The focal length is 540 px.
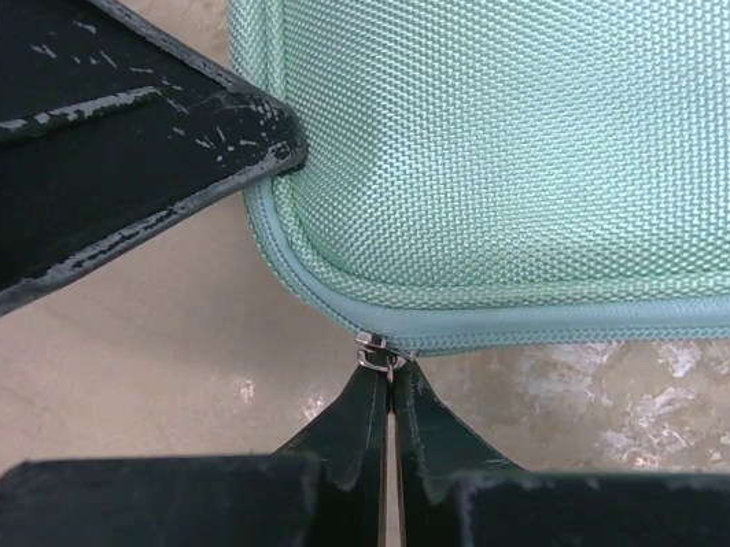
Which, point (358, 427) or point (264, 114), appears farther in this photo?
point (264, 114)

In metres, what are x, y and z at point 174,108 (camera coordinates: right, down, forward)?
(-0.038, -0.033, 0.111)

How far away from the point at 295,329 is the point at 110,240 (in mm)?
127

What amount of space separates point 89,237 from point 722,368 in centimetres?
19.4

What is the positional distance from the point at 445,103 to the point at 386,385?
6.2 cm

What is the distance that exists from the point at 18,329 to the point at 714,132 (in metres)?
0.282

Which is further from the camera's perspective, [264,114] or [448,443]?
[264,114]

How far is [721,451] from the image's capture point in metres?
0.176

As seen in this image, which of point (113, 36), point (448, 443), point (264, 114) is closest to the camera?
point (448, 443)

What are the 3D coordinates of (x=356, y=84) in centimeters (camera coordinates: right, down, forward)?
(-0.2, -4.2, 12.4)

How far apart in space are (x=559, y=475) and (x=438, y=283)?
0.280 ft

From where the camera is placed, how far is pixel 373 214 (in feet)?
0.393

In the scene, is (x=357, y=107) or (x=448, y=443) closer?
(x=448, y=443)

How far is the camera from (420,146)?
11.8cm

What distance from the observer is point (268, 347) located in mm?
223

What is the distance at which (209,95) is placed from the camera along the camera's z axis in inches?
4.61

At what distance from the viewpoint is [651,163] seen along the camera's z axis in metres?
0.107

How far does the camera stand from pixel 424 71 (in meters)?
0.119

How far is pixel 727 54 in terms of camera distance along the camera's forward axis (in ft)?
0.344

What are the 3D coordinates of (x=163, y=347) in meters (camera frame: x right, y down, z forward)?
(-0.086, 0.032, 0.236)

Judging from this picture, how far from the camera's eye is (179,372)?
23.4 centimetres

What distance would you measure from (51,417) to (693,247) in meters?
0.266

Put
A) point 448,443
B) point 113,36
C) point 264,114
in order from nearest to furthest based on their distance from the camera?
point 448,443 < point 113,36 < point 264,114
